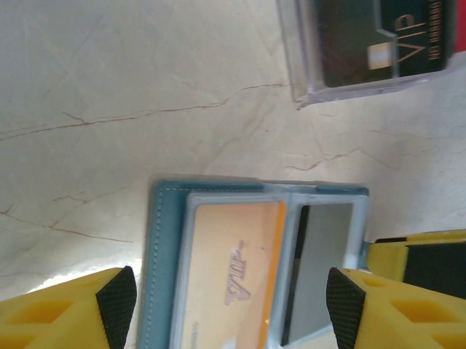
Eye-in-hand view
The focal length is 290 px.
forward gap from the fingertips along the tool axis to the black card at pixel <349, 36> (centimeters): 8.7
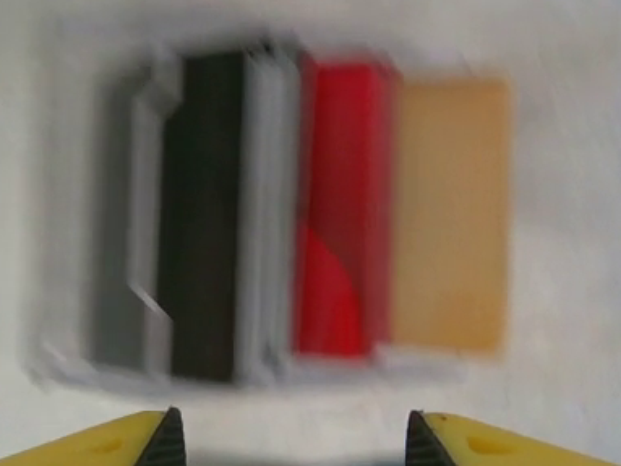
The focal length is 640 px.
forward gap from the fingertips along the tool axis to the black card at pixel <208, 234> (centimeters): 7.7
